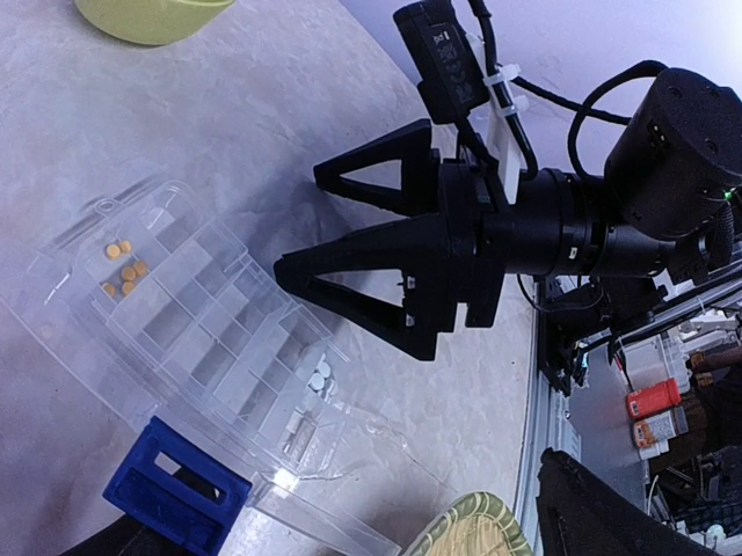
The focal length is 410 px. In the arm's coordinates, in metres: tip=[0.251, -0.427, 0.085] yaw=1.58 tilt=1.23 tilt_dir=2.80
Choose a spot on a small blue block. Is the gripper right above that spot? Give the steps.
Small blue block: pixel (174, 489)
Where the gripper would land: (238, 494)
Offset right in the image ≈ -0.049 m
Offset up in the image ≈ -0.009 m
Image right, in the arm's axes = (cos(yaw), sin(yaw)) = (cos(1.58), sin(1.58)) = (-0.009, 1.000)
Image up, in the arm's axes = (-sin(yaw), cos(yaw)) = (-1.000, -0.009)
Move = offset right × image right + offset up × image up = -0.049 × (-0.009, 1.000) + (-0.009) × (-1.000, -0.009) = (0.009, -0.049) m
Target = tip + move = (0.251, -0.427) + (0.009, -0.049) = (0.260, -0.476) m
Length of the move = √(0.009² + (-0.049)²) = 0.050 m
Lined up (within 0.02 m)? 0.050 ≥ 0.02, so no
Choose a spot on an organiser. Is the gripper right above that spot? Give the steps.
Organiser: pixel (198, 323)
Where the gripper would land: (238, 494)
Offset right in the image ≈ -0.029 m
Offset up in the image ≈ 0.065 m
Image right, in the arm's axes = (cos(yaw), sin(yaw)) = (cos(1.58), sin(1.58)) = (-0.009, 1.000)
Image up, in the arm's axes = (-sin(yaw), cos(yaw)) = (-1.000, -0.009)
Move = offset right × image right + offset up × image up = -0.029 × (-0.009, 1.000) + 0.065 × (-1.000, -0.009) = (-0.065, -0.030) m
Target = tip + move = (0.251, -0.427) + (-0.065, -0.030) = (0.186, -0.457) m
Length of the move = √((-0.065)² + (-0.030)²) = 0.072 m
Lined up (within 0.02 m)? 0.072 ≥ 0.02, so no
